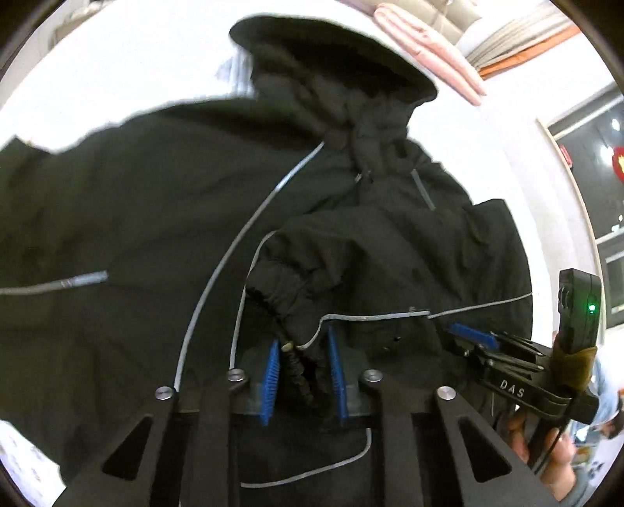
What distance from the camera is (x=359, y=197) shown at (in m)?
0.18

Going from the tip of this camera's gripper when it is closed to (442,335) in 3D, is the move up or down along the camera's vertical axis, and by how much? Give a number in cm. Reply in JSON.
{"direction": "down", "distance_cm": 3.2}

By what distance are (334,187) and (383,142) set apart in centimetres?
9.5

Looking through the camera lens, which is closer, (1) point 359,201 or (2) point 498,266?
(1) point 359,201

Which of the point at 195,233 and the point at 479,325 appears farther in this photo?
the point at 479,325

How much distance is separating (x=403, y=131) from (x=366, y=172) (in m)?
0.10

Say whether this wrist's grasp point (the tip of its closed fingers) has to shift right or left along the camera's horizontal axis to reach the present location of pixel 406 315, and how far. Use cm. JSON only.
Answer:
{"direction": "right", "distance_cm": 5.6}

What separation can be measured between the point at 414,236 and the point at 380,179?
5.9 centimetres

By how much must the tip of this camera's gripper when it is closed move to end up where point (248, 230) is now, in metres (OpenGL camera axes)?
(-0.035, 0.056, -0.006)

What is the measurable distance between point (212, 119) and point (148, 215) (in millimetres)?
86

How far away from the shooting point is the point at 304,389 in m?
0.11

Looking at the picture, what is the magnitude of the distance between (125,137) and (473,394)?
0.39m

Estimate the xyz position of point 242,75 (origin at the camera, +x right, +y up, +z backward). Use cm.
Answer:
(-7.1, 20.3, -18.9)

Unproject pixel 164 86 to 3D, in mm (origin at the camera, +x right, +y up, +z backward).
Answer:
(-136, 169, -147)

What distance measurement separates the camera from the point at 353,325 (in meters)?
0.13

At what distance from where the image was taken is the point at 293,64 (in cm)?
17.7

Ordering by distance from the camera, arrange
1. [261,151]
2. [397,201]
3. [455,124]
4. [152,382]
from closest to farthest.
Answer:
[152,382] < [261,151] < [397,201] < [455,124]

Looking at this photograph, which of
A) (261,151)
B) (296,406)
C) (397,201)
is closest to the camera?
(296,406)

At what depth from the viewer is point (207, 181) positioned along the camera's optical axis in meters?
0.13

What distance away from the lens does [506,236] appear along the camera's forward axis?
244 mm

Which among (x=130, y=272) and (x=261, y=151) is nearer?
(x=130, y=272)

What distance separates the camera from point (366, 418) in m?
0.06

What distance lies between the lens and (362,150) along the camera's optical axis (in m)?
0.20

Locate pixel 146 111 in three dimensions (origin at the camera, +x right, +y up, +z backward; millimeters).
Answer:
(-124, 118, -123)

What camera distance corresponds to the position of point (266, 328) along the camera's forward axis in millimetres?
125

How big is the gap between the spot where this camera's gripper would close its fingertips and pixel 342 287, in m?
0.03
